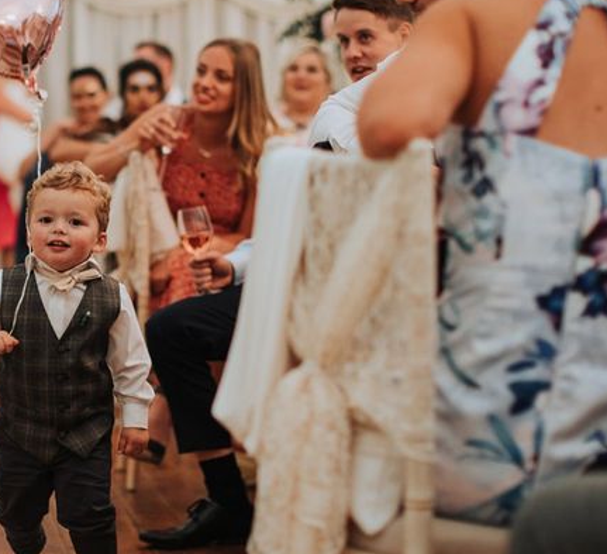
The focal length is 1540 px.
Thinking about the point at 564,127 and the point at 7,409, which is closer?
the point at 564,127

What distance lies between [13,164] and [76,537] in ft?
19.8

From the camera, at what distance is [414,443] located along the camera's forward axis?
194 cm

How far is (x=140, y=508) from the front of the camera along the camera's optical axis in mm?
4348

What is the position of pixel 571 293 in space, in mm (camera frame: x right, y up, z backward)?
(341, -21, -1978)

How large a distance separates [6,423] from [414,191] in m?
1.55

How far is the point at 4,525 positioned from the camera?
128 inches

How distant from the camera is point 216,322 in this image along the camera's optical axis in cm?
405

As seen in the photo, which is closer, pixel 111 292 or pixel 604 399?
pixel 604 399

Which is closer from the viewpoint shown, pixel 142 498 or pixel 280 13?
pixel 142 498

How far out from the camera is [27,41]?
334 centimetres

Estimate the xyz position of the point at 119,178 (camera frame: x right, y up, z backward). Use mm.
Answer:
(-577, 308, -4794)

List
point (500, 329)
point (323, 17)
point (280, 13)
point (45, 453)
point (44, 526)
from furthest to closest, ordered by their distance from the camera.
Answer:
point (280, 13) > point (323, 17) > point (44, 526) > point (45, 453) > point (500, 329)

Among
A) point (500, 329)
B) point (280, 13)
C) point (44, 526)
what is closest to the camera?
point (500, 329)

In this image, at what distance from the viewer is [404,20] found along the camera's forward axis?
374 centimetres

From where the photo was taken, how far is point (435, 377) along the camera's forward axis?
1.99 meters

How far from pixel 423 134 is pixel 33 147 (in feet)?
23.7

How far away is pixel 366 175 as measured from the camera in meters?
2.00

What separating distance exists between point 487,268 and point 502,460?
0.24 metres

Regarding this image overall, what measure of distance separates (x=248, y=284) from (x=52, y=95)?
299 inches

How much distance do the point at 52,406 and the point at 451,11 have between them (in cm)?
154

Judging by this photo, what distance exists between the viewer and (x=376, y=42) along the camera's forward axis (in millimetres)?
3699

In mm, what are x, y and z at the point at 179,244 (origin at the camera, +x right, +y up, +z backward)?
(-381, 100, -4723)
